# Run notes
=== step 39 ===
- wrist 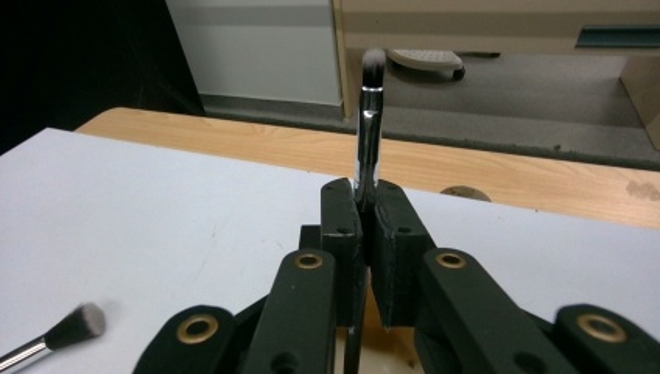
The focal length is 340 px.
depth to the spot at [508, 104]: 149 centimetres
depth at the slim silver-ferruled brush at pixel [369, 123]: 9 centimetres
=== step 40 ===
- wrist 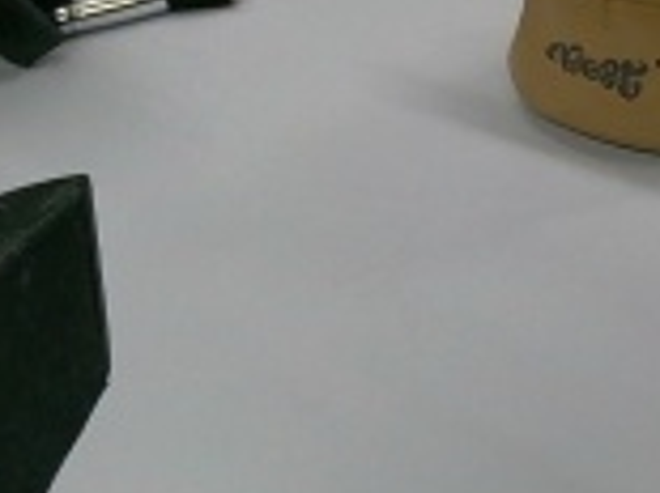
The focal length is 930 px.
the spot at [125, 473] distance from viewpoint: 24 centimetres
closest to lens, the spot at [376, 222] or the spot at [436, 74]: the spot at [376, 222]
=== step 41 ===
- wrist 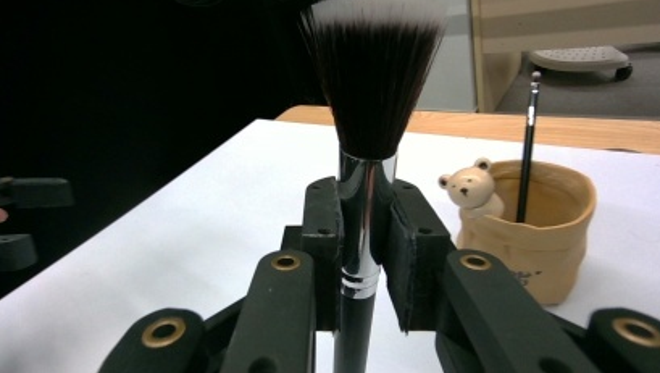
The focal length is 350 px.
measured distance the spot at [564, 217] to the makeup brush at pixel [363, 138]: 22 centimetres
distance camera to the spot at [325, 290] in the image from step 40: 27 centimetres
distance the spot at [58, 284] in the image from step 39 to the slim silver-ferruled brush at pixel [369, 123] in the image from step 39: 30 centimetres
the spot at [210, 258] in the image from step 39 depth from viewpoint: 27 centimetres
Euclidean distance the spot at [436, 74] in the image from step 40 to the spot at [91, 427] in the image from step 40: 17 centimetres
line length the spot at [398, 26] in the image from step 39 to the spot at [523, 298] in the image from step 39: 121 centimetres
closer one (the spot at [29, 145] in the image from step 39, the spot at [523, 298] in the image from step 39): the spot at [523, 298] in the image from step 39
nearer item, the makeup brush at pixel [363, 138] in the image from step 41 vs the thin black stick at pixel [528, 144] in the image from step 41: the makeup brush
